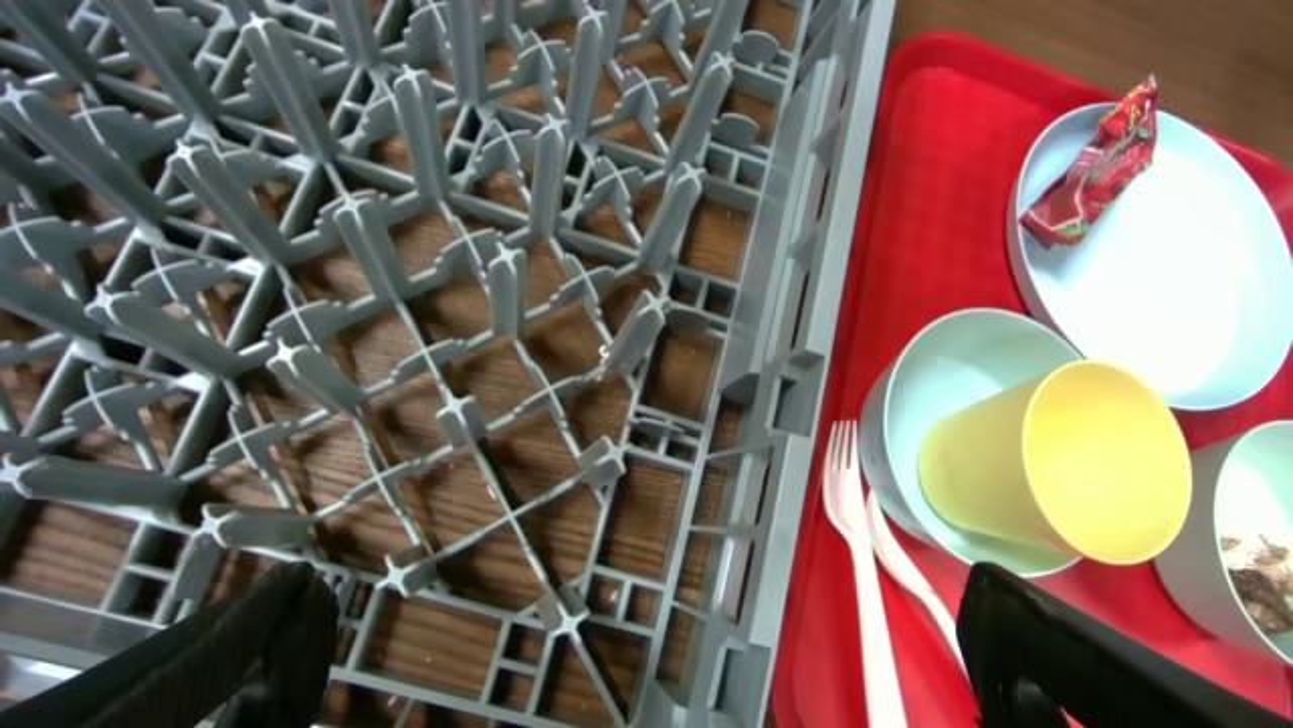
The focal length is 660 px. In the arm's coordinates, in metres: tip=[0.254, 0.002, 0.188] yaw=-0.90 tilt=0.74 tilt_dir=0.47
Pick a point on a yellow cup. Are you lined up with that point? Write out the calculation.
Yellow cup: pixel (1057, 462)
Going straight down, the gripper lands at: (559, 559)
Offset right in the picture ≈ 0.204 m
Offset up in the picture ≈ 0.042 m
Picture right, in the arm's axes = (cos(yaw), sin(yaw)) = (cos(-0.90), sin(-0.90)) = (0.622, -0.783)
Picture up, in the arm's axes = (-sin(yaw), cos(yaw)) = (0.783, 0.622)
Move = offset right · picture right + offset up · picture up = 0.204 · (0.622, -0.783) + 0.042 · (0.783, 0.622) = (0.160, -0.134) m
Target = tip + move = (0.254, 0.002) + (0.160, -0.134) = (0.414, -0.132) m
Length of the move = √(0.160² + (-0.134)²) = 0.209 m
Lined up (within 0.02 m)? 0.209 ≥ 0.02, so no
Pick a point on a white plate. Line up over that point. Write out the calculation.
White plate: pixel (1164, 296)
Going straight down, the gripper lands at: (559, 559)
Offset right in the picture ≈ 0.347 m
Offset up in the picture ≈ 0.151 m
Picture right, in the arm's axes = (cos(yaw), sin(yaw)) = (cos(-0.90), sin(-0.90)) = (0.622, -0.783)
Picture up, in the arm's axes = (-sin(yaw), cos(yaw)) = (0.783, 0.622)
Move = offset right · picture right + offset up · picture up = 0.347 · (0.622, -0.783) + 0.151 · (0.783, 0.622) = (0.334, -0.178) m
Target = tip + move = (0.254, 0.002) + (0.334, -0.178) = (0.588, -0.176) m
Length of the move = √(0.334² + (-0.178)²) = 0.378 m
Already lined up (within 0.02 m)? 0.378 ≥ 0.02, so no
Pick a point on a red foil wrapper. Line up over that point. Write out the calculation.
Red foil wrapper: pixel (1061, 215)
Going straight down, the gripper lands at: (559, 559)
Offset right in the picture ≈ 0.259 m
Offset up in the picture ≈ 0.180 m
Picture right, in the arm's axes = (cos(yaw), sin(yaw)) = (cos(-0.90), sin(-0.90)) = (0.622, -0.783)
Picture up, in the arm's axes = (-sin(yaw), cos(yaw)) = (0.783, 0.622)
Move = offset right · picture right + offset up · picture up = 0.259 · (0.622, -0.783) + 0.180 · (0.783, 0.622) = (0.302, -0.091) m
Target = tip + move = (0.254, 0.002) + (0.302, -0.091) = (0.556, -0.089) m
Length of the move = √(0.302² + (-0.091)²) = 0.315 m
Already lined up (within 0.02 m)? 0.315 ≥ 0.02, so no
